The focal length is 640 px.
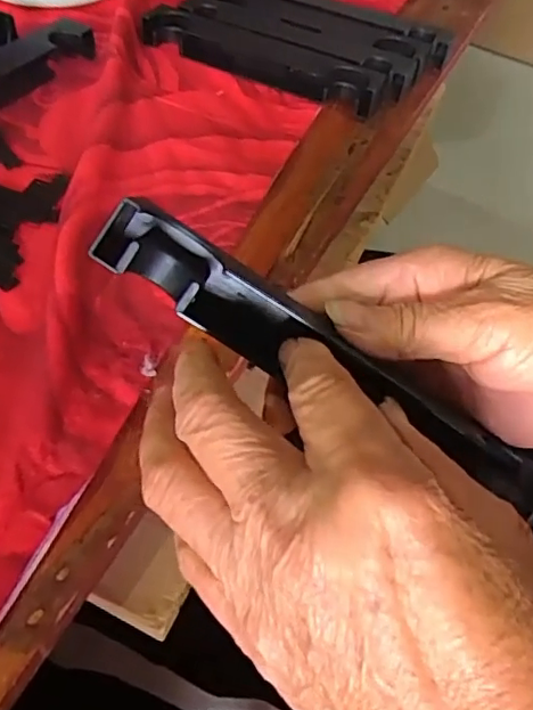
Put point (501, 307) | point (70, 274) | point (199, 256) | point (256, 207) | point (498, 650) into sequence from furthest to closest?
point (256, 207)
point (70, 274)
point (199, 256)
point (501, 307)
point (498, 650)

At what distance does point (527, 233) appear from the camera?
1.21 metres

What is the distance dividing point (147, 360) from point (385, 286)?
0.421ft

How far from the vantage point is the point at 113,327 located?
0.33m

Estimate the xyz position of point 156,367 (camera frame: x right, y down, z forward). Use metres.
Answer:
(-0.054, 0.005, 0.316)

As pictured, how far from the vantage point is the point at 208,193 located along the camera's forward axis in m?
0.40

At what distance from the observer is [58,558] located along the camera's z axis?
0.27 m

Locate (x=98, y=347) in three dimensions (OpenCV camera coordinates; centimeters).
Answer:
(-8.4, -0.5, 32.3)

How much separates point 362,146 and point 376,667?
1.186ft

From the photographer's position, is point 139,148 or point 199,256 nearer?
point 199,256

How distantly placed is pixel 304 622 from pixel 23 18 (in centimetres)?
52.4

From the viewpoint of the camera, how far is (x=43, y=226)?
1.204 feet

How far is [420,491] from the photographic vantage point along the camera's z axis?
158 millimetres

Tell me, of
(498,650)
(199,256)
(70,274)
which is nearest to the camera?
(498,650)

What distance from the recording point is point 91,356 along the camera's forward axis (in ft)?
1.05

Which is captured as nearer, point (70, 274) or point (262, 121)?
point (70, 274)

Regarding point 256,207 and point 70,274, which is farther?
point 256,207

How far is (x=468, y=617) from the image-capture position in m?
0.15

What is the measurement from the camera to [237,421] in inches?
7.15

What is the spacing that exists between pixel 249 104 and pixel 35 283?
21.4 cm

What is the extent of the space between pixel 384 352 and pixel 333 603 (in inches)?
3.97

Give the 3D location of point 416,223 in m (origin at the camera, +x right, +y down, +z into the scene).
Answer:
(0.275, -0.242, 1.160)
